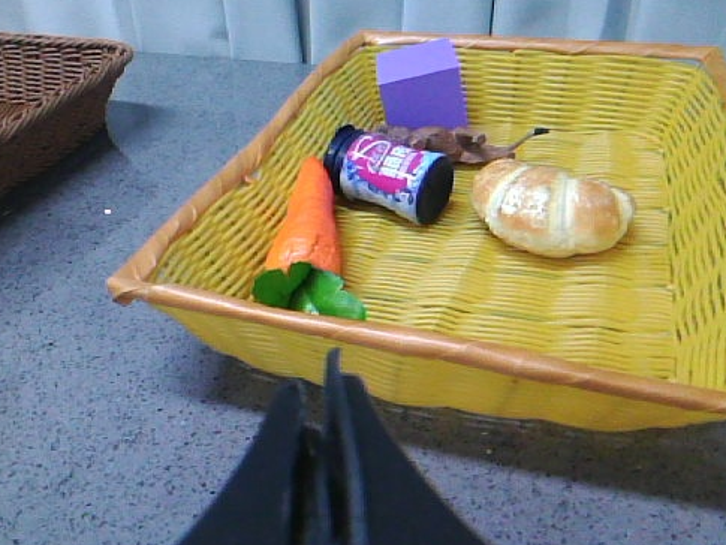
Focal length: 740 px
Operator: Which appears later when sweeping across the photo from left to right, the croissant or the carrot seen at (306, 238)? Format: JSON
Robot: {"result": "the croissant"}
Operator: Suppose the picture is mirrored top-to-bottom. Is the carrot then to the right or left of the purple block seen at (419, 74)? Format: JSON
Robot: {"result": "left"}
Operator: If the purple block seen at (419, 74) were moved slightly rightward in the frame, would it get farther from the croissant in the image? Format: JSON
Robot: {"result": "no"}
